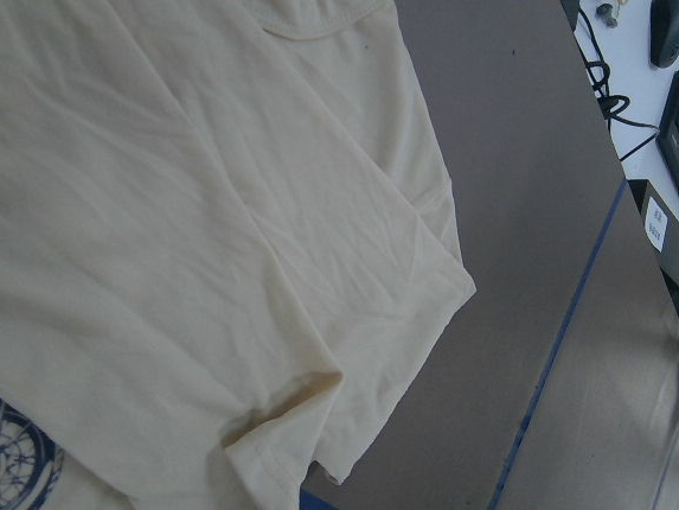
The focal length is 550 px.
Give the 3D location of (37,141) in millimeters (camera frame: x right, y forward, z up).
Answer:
(-102, 186, 38)

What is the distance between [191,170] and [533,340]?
32.3cm

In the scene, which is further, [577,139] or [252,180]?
[577,139]

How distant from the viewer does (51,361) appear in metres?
0.194

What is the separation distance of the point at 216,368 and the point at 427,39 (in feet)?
0.728

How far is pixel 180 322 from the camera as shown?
226mm

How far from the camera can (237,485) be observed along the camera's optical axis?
0.252 metres

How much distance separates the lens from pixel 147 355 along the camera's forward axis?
0.713 feet

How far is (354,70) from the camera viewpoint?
28.7cm

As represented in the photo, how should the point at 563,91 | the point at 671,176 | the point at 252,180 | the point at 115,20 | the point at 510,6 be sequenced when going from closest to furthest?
the point at 115,20
the point at 252,180
the point at 510,6
the point at 563,91
the point at 671,176

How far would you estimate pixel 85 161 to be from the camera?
19.7 cm

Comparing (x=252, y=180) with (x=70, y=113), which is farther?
(x=252, y=180)

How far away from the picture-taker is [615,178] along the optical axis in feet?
1.734

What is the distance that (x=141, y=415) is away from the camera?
21.8 cm

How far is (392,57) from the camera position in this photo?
0.300m

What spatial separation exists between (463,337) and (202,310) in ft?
0.672

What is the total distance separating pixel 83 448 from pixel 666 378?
0.706 m

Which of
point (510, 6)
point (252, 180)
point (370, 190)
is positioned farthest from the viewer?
point (510, 6)

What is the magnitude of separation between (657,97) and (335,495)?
842 millimetres

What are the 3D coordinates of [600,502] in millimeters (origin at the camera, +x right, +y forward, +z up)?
(273, 569, -259)

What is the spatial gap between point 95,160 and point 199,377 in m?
0.097

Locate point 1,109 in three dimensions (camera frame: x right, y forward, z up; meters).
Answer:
(-0.109, 0.179, 0.047)

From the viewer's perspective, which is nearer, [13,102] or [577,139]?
[13,102]
